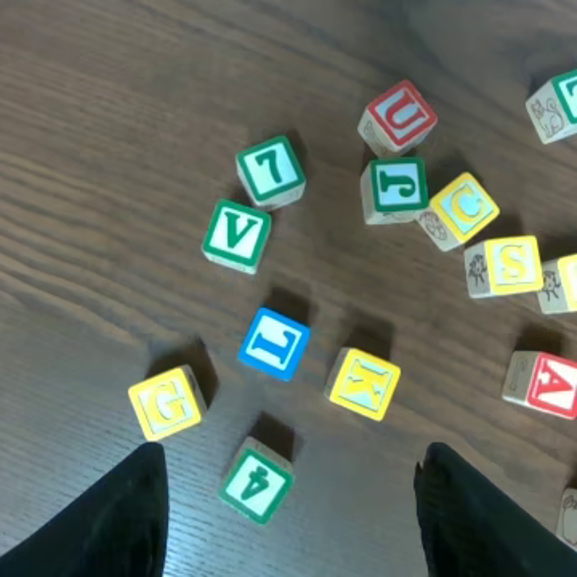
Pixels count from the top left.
fingertips nearer the yellow cube at (165,398) or the red-faced cube at (547,379): the yellow cube
